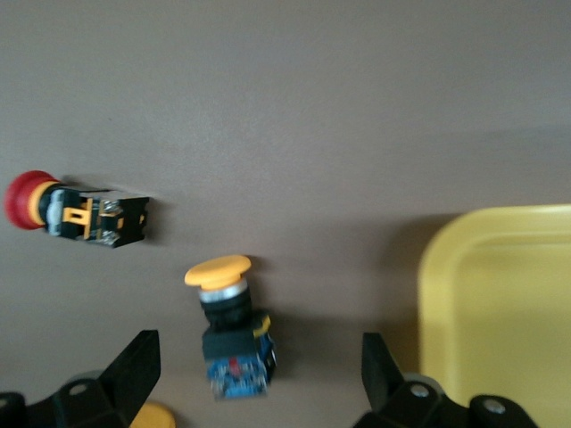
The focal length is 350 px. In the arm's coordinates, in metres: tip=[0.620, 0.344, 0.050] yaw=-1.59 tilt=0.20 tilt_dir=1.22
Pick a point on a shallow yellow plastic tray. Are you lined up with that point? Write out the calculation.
Shallow yellow plastic tray: at (500, 313)
Spot straight below the gripper: (286, 305)
Offset right in the image ≈ 0.123 m
Offset up in the image ≈ 0.000 m
Image right, in the arm's axes = (cos(yaw), sin(yaw)) = (cos(-1.59), sin(-1.59)) = (-0.019, -1.000)
Image up, in the arm's axes = (-sin(yaw), cos(yaw)) = (1.000, -0.019)
Move = offset right · image right + offset up · image up = 0.123 · (-0.019, -1.000) + 0.000 · (1.000, -0.019) = (-0.002, -0.123) m
Goal = tip + move = (0.620, 0.344) + (-0.002, -0.123) = (0.618, 0.221) m
Length of the move = √((-0.002)² + (-0.123)²) = 0.123 m
Lined up (within 0.02 m)? 0.123 ≥ 0.02, so no
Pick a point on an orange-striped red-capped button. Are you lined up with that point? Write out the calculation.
Orange-striped red-capped button: at (77, 209)
Spot straight below the gripper: (286, 305)
Offset right in the image ≈ -0.115 m
Offset up in the image ≈ 0.063 m
Image right, in the arm's axes = (cos(yaw), sin(yaw)) = (cos(-1.59), sin(-1.59)) = (-0.019, -1.000)
Image up, in the arm's axes = (-sin(yaw), cos(yaw)) = (1.000, -0.019)
Move = offset right · image right + offset up · image up = -0.115 · (-0.019, -1.000) + 0.063 · (1.000, -0.019) = (0.065, 0.114) m
Goal = tip + move = (0.620, 0.344) + (0.065, 0.114) = (0.685, 0.458) m
Length of the move = √(0.065² + 0.114²) = 0.131 m
Lined up (within 0.02 m)? 0.131 ≥ 0.02, so no
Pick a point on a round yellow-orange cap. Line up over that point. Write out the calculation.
Round yellow-orange cap: at (219, 271)
Spot straight below the gripper: (286, 305)
Offset right in the image ≈ -0.033 m
Offset up in the image ≈ 0.027 m
Image right, in the arm's axes = (cos(yaw), sin(yaw)) = (cos(-1.59), sin(-1.59)) = (-0.019, -1.000)
Image up, in the arm's axes = (-sin(yaw), cos(yaw)) = (1.000, -0.019)
Move = offset right · image right + offset up · image up = -0.033 · (-0.019, -1.000) + 0.027 · (1.000, -0.019) = (0.028, 0.032) m
Goal = tip + move = (0.620, 0.344) + (0.028, 0.032) = (0.648, 0.376) m
Length of the move = √(0.028² + 0.032²) = 0.043 m
Lined up before moving (within 0.02 m)? 0.043 ≥ 0.02, so no
